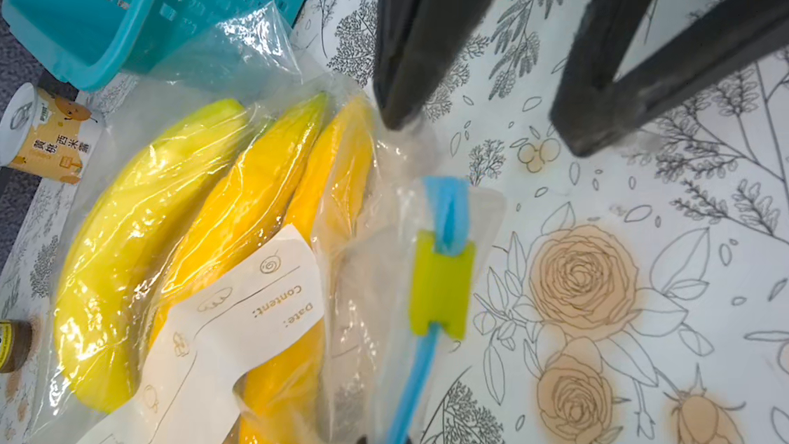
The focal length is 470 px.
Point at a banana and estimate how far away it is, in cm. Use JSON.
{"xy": [155, 190], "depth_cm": 21.3}
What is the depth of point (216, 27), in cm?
26.6
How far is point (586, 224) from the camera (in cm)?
18.5
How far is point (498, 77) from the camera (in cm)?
22.3
